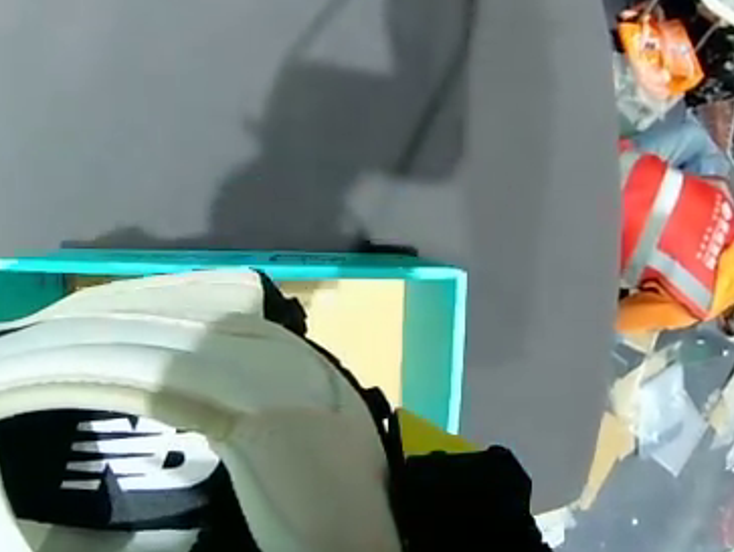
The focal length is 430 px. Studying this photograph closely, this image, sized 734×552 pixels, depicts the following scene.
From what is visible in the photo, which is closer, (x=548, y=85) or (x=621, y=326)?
(x=548, y=85)

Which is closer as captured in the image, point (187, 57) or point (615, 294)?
point (187, 57)

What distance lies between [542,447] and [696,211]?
84.1 cm

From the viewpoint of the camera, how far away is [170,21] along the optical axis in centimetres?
36.0

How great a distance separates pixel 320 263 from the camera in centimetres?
28.9

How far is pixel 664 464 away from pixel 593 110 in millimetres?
1906

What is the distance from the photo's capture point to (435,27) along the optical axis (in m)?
0.407

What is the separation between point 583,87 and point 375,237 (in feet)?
1.062

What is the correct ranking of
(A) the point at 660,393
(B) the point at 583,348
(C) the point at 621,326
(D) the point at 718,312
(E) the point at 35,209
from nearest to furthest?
(E) the point at 35,209 → (B) the point at 583,348 → (D) the point at 718,312 → (C) the point at 621,326 → (A) the point at 660,393

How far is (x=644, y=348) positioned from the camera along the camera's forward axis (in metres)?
1.412

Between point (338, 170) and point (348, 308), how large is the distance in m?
0.134

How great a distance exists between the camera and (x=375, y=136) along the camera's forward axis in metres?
0.411

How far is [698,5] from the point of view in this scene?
114.2 cm

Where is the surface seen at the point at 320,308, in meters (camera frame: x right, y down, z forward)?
(-0.045, 0.031, 0.410)

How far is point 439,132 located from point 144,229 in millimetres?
315

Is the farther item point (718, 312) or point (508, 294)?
point (718, 312)

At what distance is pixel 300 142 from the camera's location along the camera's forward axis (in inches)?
15.73

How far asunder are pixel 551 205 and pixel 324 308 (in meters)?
0.276

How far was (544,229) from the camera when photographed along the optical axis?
0.453 metres

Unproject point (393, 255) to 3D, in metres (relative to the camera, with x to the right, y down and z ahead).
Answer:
(0.025, -0.019, 0.410)

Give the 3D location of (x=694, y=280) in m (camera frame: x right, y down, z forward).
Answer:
(0.848, 0.023, 0.875)

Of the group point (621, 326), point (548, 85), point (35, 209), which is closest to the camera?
point (35, 209)

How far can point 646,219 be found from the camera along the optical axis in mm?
909
